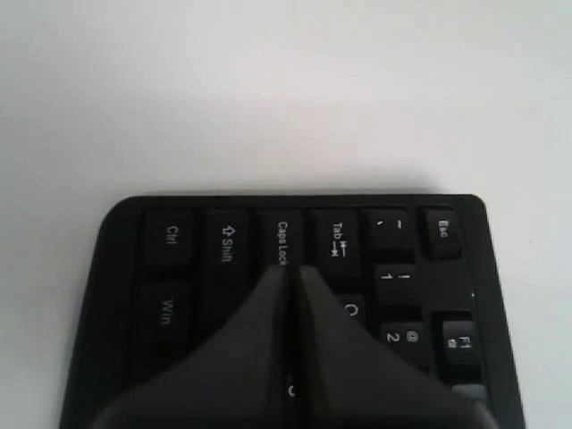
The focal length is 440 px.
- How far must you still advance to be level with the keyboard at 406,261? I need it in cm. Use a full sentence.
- Depth-wise, along the approach, the keyboard at 406,261 lies in front of the fingers by 3.3cm.
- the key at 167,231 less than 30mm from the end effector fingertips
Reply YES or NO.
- NO
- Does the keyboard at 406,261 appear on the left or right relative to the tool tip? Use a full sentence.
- From the hand's current position, the keyboard at 406,261 is to the right.
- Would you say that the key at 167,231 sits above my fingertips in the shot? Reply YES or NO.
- YES.
